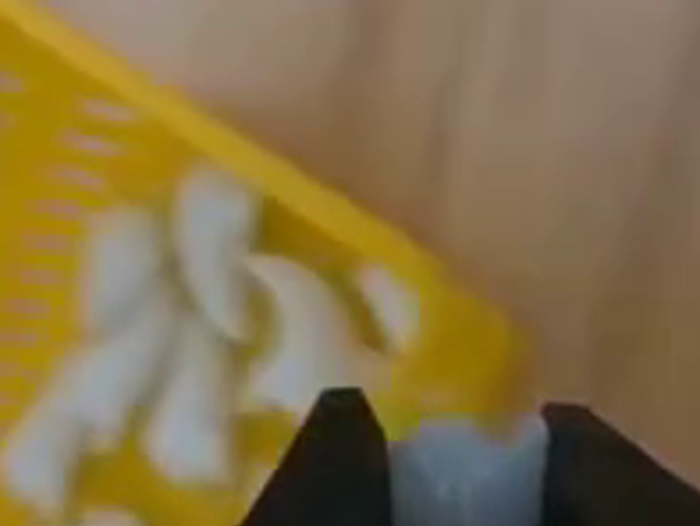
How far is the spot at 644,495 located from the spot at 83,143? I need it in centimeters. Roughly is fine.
Best guess: 15 centimeters.
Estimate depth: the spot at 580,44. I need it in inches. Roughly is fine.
About 7 inches.
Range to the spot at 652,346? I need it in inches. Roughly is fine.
Estimated at 7 inches.
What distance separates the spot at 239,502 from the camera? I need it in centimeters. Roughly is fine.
It's roughly 20 centimeters from the lens.
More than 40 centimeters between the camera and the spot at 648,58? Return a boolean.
False
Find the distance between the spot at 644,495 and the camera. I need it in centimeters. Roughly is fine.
The spot at 644,495 sits about 8 centimeters away.
